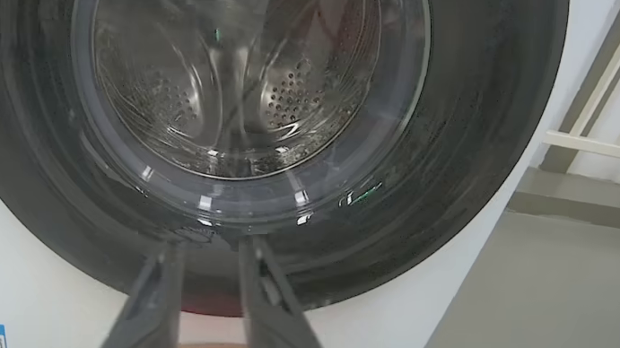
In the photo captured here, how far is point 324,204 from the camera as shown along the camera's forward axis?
16.61 inches

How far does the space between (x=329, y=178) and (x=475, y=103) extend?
13.6 centimetres

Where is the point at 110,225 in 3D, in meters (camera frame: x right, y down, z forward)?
(-0.174, 0.046, 0.362)

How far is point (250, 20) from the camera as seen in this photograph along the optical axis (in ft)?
1.181

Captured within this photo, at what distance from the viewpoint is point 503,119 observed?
1.238 feet

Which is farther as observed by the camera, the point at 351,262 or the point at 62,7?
the point at 351,262

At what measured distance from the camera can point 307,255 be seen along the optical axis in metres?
0.414

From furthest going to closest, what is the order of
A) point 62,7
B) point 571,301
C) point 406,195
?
point 571,301 → point 406,195 → point 62,7

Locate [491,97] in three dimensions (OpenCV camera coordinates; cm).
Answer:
(13.7, -5.9, 36.7)

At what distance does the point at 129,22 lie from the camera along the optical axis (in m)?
0.333

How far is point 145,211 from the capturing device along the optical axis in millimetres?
378

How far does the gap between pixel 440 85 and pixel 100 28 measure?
273mm

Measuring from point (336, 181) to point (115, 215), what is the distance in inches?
8.11

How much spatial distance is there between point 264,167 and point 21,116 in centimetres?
21.9

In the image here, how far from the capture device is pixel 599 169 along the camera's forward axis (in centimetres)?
131.4

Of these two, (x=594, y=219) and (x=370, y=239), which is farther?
(x=594, y=219)

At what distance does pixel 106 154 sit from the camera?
36.6 centimetres

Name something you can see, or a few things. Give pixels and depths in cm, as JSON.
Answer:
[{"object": "perforated steel drum", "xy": [179, 103], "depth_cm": 38.2}]
